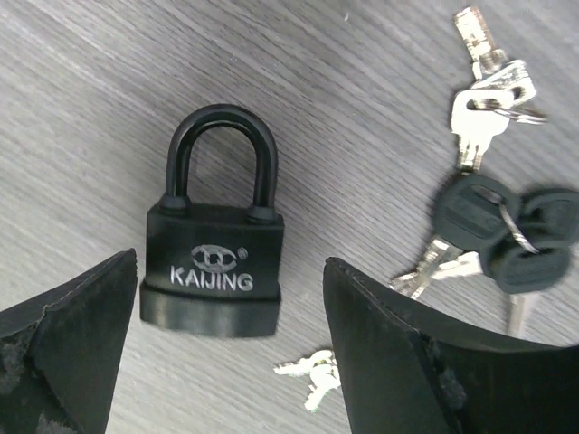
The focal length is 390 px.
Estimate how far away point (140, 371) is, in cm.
20.2
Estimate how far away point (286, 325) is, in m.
0.186
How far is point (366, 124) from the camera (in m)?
0.151
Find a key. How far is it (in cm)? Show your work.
Pixel: (478, 124)
Opposite edges: (474, 171), (484, 88)
Apparent span = sqrt((484 - 474)^2 + (171 - 88)^2) = 84 px
True span ≈ 3.1 cm
Distance = focal length * true span / apparent span = 390 * 3.1 / 84 = 14.4 cm
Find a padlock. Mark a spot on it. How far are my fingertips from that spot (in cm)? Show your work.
Where the fingertips would meet: pixel (225, 262), depth ≈ 14.9 cm
Padlock: pixel (213, 243), depth ≈ 14.5 cm
Forward = object depth - fingertip depth = 14.5 - 14.9 = -0.4 cm
Right of the fingertips ≈ -0.4 cm
Down from the fingertips ≈ -0.8 cm
Distance = sqrt(forward^2 + right^2 + down^2) = sqrt((-0.4)^2 + (-0.4)^2 + (-0.8)^2) = 1.0 cm
